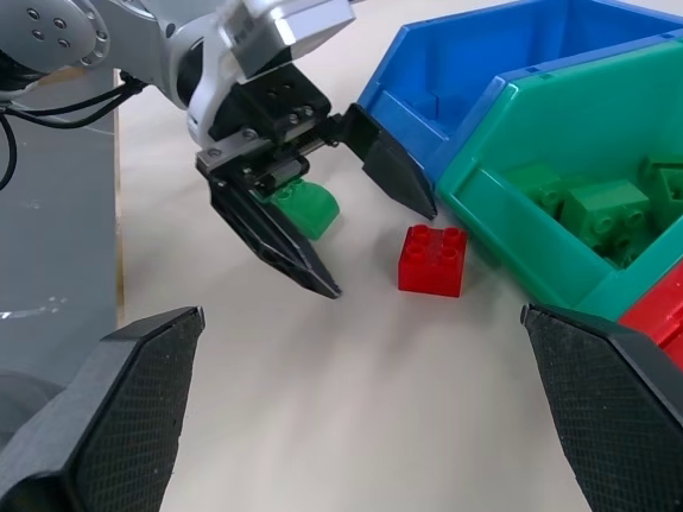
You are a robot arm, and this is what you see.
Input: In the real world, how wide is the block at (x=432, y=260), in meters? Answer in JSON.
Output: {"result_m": 0.030}
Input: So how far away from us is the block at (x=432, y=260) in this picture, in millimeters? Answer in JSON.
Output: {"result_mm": 229}
